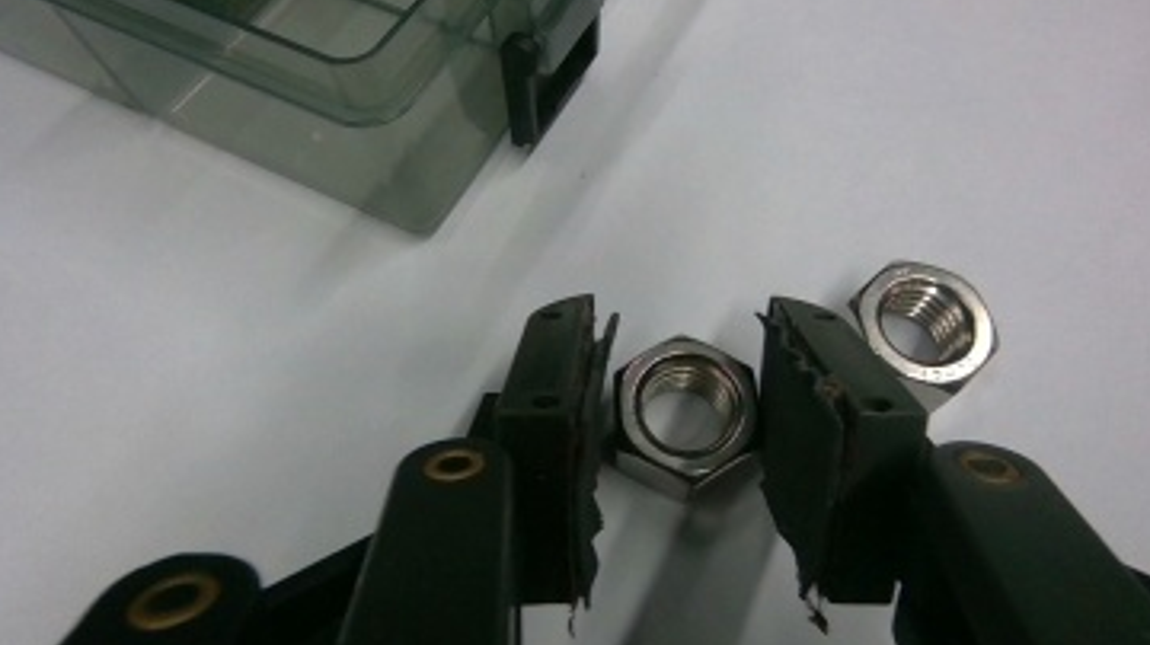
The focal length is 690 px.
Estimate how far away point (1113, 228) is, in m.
0.127
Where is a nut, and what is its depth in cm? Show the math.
Location: (688, 368)
Endpoints: (618, 418), (755, 418)
Apparent size = 755 - 618 = 137 px
Real size: about 1.9 cm
Depth = focal length * real size / apparent size = 690 * 1.9 / 137 = 9.6 cm
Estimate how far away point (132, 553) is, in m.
0.099
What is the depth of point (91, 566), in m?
0.098
